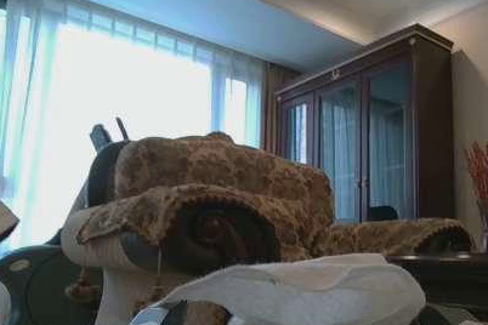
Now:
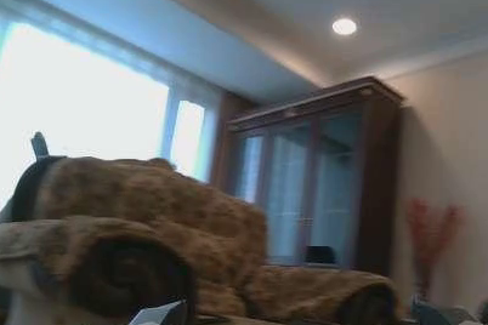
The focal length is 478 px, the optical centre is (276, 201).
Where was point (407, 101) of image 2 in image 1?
[457, 45]
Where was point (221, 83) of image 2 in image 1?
[262, 55]
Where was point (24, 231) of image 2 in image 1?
[109, 209]
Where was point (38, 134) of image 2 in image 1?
[97, 126]
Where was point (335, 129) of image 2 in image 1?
[383, 84]
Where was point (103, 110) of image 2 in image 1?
[152, 98]
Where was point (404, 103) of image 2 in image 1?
[454, 48]
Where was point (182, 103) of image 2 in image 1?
[226, 81]
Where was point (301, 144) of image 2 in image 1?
[350, 106]
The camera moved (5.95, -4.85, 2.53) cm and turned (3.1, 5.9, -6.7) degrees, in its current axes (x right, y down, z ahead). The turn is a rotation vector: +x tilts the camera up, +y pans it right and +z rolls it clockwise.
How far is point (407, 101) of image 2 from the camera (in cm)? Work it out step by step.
In image 1: (457, 45)
Lens distortion: small
Corrected for the turn = (457, 45) rotated by (-3.1, -5.9, 6.7) degrees = (415, 96)
Shift in x = 415 − 407 = 8 px, too small to triangulate
Depth by eye ≈ 354.2 cm
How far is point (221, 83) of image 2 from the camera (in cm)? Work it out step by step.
In image 1: (262, 55)
Lens distortion: small
Corrected for the turn = (262, 55) rotated by (-3.1, -5.9, 6.7) degrees = (229, 78)
Shift in x = 229 − 221 = 8 px, too small to triangulate
Depth by eye ≈ 434.7 cm
